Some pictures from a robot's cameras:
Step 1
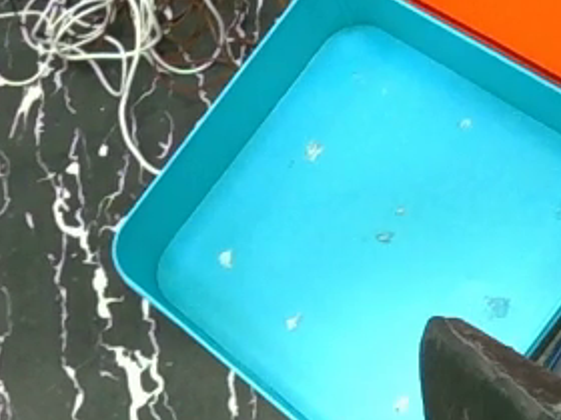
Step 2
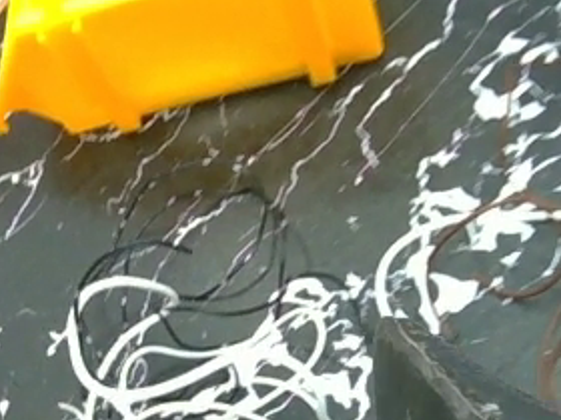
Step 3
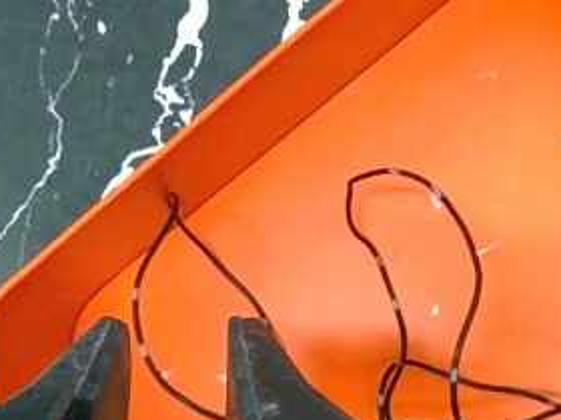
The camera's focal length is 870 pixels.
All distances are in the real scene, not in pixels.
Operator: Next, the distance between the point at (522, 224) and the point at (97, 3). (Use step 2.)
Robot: 0.175 meters
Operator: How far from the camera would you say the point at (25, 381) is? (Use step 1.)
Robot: 0.469 meters
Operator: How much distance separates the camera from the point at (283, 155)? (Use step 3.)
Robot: 0.256 meters
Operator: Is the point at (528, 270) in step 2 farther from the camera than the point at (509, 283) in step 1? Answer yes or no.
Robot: No
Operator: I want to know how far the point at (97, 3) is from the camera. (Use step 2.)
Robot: 0.323 meters
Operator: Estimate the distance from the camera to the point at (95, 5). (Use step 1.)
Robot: 0.525 meters
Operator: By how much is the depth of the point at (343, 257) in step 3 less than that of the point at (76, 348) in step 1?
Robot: 0.217 meters
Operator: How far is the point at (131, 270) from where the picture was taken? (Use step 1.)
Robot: 0.423 meters
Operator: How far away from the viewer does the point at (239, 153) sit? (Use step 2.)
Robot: 0.368 meters
